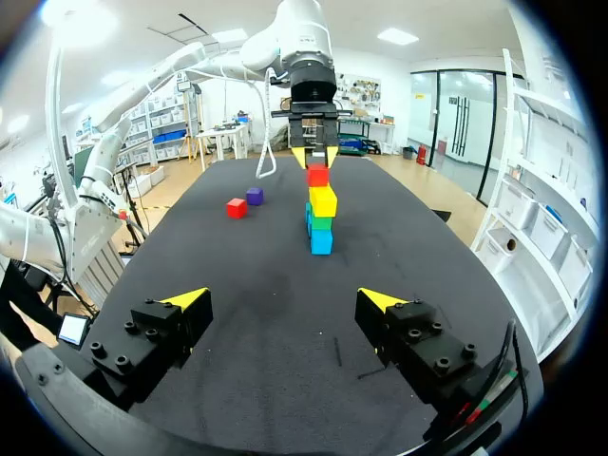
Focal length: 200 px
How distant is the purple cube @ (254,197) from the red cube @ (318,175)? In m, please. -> 0.186 meters.
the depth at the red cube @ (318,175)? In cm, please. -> 30.9 centimeters.
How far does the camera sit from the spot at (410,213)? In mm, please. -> 422 millimeters.
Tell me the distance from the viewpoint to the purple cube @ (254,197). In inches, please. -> 17.5 inches.
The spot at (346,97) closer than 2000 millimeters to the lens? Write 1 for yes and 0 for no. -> 0
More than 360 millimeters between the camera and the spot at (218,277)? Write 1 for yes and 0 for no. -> 0
